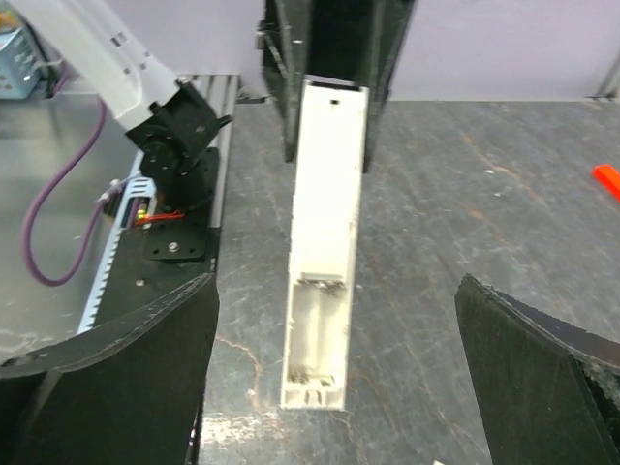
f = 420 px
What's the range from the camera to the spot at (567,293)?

0.46 metres

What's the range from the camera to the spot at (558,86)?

0.79 metres

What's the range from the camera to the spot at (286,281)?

0.48 metres

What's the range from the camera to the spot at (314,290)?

0.19 metres

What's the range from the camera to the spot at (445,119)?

0.68 metres

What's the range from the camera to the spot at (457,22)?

0.69 metres

